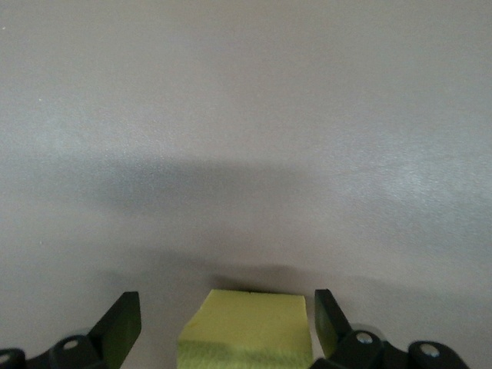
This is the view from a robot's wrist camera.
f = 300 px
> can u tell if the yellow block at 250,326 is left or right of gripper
right
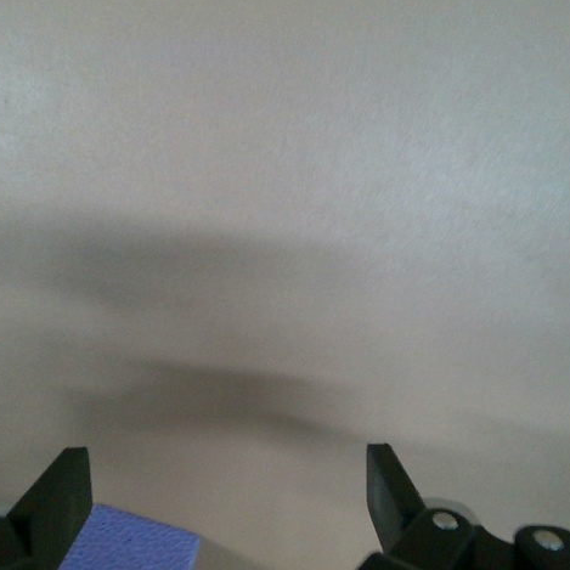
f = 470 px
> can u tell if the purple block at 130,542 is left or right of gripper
left
